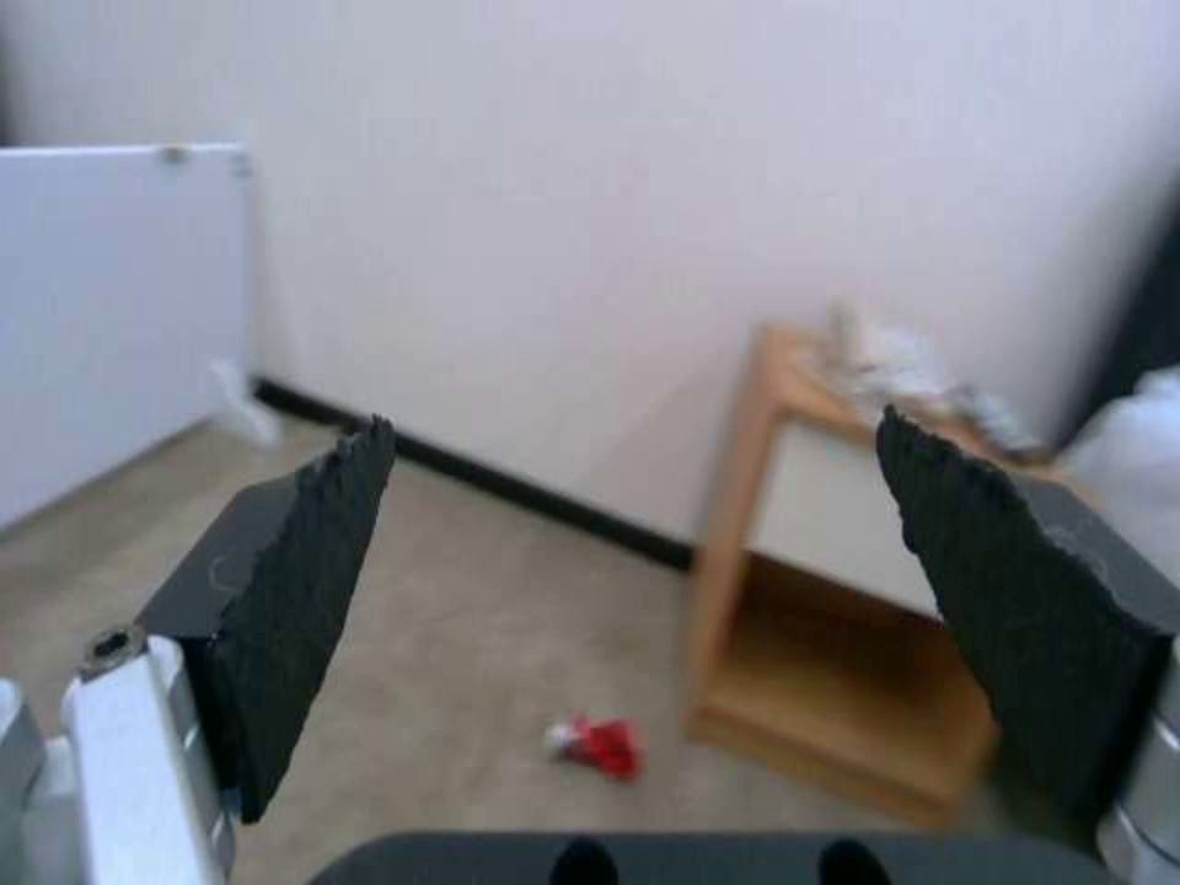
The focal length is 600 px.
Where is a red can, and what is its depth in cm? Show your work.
Location: (600, 746)
Opposite edges: (545, 745), (640, 751)
Span in the image = √((640 - 545)² + (751 - 745)²) = 95 px
Real span ≈ 13.5 cm
Depth = focal length · real span / span in the image = 600 · 13.5 / 95 = 85.3 cm
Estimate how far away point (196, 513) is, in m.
1.01
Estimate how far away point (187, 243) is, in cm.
105.7
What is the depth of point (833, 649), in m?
1.07
